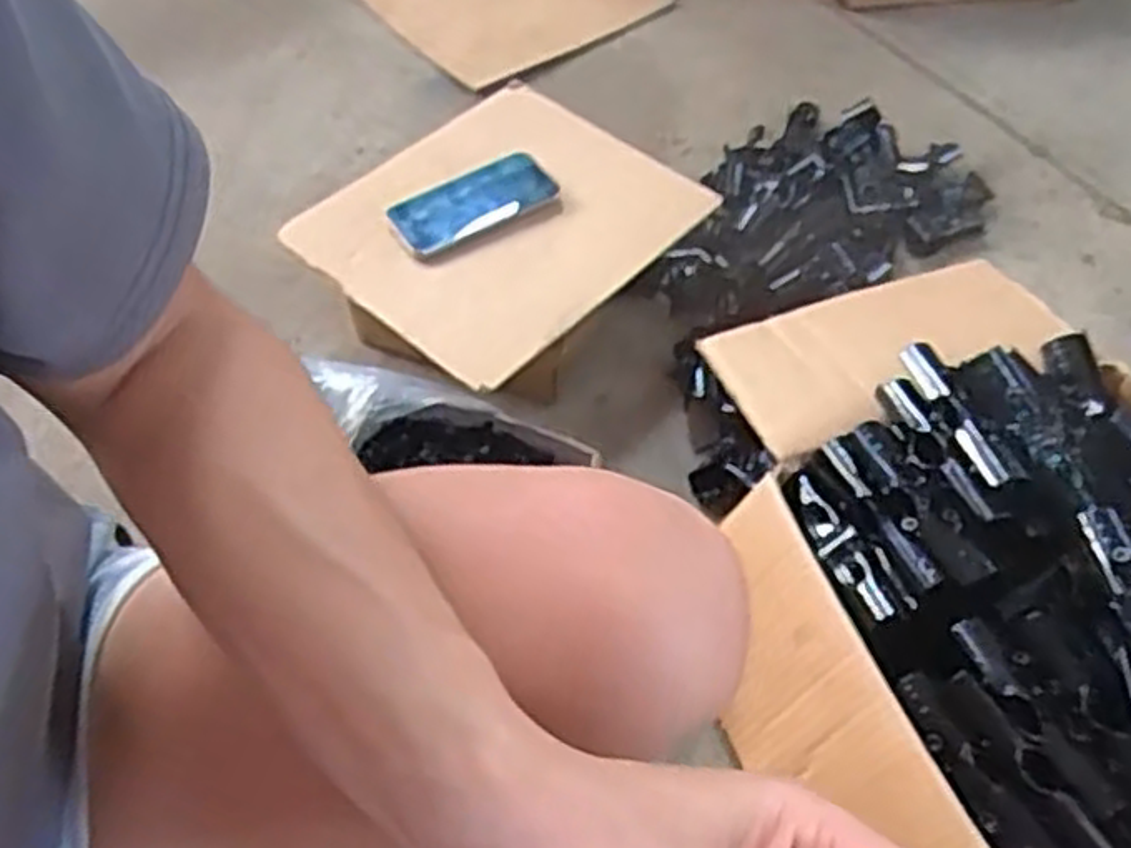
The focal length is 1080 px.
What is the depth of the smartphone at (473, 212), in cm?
94.8
